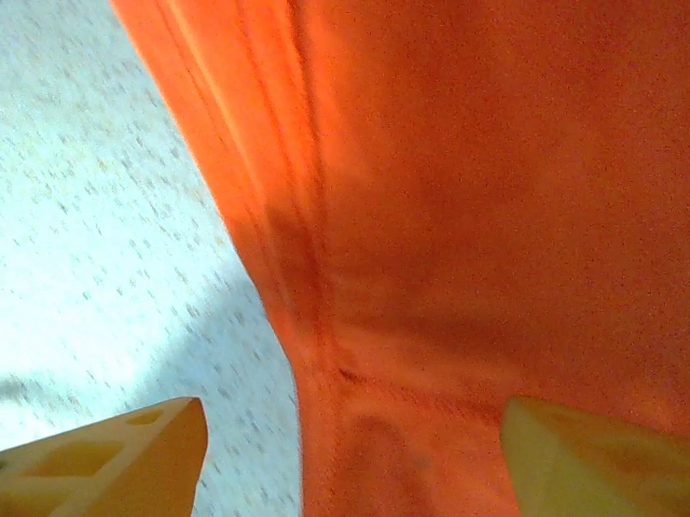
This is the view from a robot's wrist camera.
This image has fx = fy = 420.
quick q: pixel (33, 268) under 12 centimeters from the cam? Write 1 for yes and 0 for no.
0
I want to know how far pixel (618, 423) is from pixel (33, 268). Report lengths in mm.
308 millimeters
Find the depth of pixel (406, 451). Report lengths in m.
0.167 meters
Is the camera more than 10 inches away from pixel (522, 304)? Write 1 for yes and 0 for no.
0
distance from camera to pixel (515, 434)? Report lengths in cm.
8.7 centimeters
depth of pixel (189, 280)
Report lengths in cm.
21.6 centimeters
